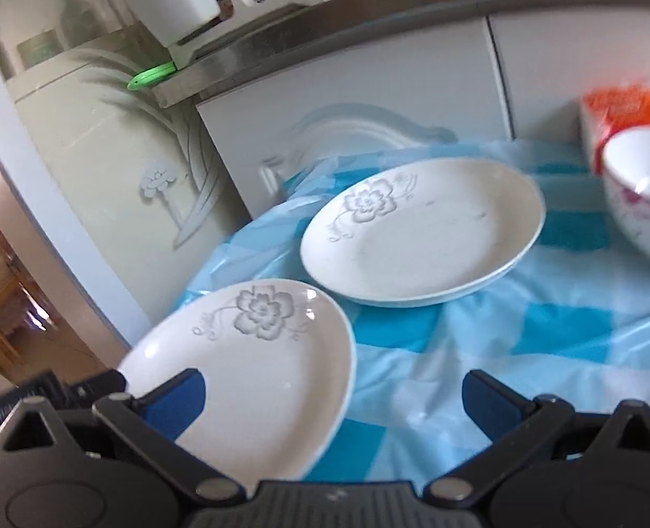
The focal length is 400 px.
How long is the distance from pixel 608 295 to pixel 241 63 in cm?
40.7

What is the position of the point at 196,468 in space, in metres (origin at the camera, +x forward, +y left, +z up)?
(0.060, 0.023, -0.035)

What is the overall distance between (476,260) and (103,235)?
0.451m

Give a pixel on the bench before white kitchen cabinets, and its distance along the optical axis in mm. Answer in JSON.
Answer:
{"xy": [462, 350], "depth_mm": 192}

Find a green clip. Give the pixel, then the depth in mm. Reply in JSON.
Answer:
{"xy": [149, 77], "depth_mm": 421}

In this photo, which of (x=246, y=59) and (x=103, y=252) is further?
(x=103, y=252)

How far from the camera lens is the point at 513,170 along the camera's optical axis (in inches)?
10.47

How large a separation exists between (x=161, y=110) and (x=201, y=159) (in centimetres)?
9.9

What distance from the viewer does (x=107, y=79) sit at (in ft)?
1.462

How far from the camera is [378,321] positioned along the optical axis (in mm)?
235

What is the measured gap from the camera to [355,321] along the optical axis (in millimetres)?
242

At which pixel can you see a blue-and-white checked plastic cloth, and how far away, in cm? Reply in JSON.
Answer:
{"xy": [576, 332], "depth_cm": 17.1}

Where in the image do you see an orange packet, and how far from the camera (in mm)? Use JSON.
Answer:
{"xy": [630, 107], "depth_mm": 211}

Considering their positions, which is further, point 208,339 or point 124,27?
point 124,27

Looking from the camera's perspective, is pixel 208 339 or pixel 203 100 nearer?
pixel 208 339

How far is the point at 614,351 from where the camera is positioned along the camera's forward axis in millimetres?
153

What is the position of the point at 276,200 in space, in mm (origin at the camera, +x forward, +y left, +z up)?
(524, 64, 85)

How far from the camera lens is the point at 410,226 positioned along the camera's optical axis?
300mm

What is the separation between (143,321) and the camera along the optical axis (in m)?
0.486

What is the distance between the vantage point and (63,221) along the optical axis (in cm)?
39.2

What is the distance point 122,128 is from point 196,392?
1.623 ft
